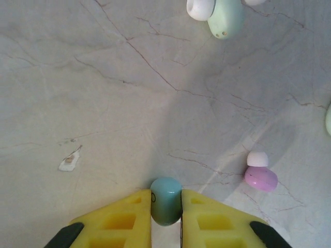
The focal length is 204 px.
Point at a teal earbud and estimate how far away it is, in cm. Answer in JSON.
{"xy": [165, 192], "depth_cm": 8.9}
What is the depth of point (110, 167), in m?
0.09
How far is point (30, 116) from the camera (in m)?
0.07
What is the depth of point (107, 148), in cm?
8.4
